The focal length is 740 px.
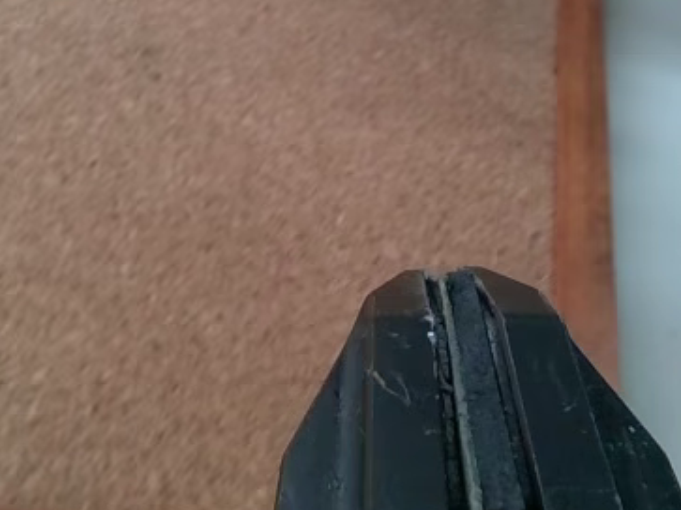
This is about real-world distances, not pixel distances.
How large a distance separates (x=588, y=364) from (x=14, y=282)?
145 mm

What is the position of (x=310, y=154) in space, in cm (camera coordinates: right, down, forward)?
(-0.9, -2.9, 21.6)

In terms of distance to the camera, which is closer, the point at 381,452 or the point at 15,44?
the point at 381,452

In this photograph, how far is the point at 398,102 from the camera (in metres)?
0.234

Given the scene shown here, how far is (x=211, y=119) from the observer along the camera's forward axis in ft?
0.717

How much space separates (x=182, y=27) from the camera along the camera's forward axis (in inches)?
9.44

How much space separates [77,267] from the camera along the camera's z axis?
18.3 centimetres

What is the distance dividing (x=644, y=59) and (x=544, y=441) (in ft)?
0.823

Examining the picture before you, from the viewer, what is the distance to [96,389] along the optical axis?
0.165 metres

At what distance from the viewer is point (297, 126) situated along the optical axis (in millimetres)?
222

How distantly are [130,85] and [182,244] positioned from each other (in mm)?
61

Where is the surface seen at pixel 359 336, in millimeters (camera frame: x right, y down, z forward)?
(2, 9, 78)

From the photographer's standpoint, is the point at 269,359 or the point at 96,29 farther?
the point at 96,29

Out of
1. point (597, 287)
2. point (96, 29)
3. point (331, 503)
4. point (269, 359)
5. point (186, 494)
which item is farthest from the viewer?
point (96, 29)

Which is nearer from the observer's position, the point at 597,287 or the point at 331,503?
the point at 331,503

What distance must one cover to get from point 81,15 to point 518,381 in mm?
213

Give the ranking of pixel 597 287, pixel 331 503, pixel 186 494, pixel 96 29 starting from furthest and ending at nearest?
pixel 96 29
pixel 597 287
pixel 186 494
pixel 331 503

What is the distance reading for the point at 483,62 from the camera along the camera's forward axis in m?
0.250

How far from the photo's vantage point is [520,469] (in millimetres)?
62

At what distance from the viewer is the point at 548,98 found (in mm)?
244

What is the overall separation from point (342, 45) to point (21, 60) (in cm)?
9.8

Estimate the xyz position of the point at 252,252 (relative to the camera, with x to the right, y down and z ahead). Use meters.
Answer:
(-0.023, -0.001, 0.193)

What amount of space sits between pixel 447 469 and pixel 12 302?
142 mm
